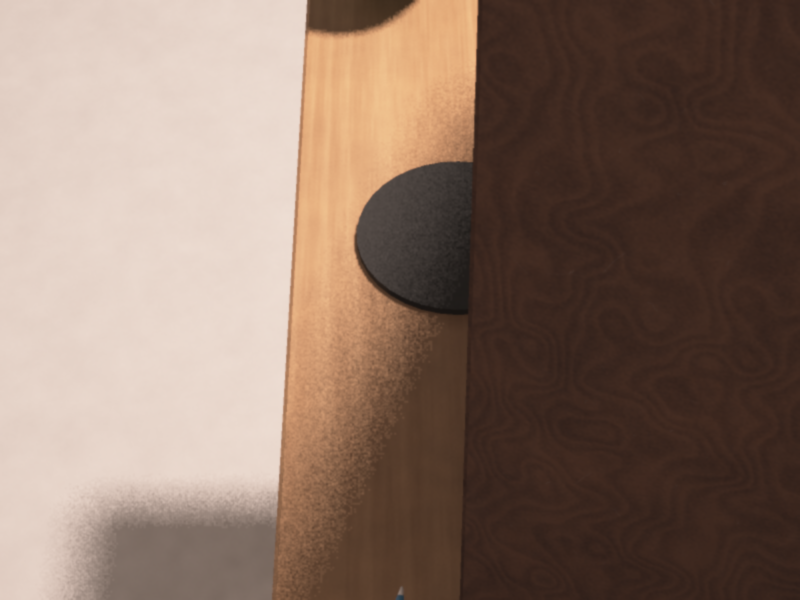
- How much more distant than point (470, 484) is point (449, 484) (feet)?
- About 0.4 feet.
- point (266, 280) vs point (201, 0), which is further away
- Point (201, 0) is more distant.
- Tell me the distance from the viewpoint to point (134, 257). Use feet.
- Close to 5.2 feet.
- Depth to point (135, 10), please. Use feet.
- Around 6.2 feet.
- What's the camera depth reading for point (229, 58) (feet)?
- Looks like 6.0 feet.
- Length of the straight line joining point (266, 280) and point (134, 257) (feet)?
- Roughly 0.5 feet in a straight line.
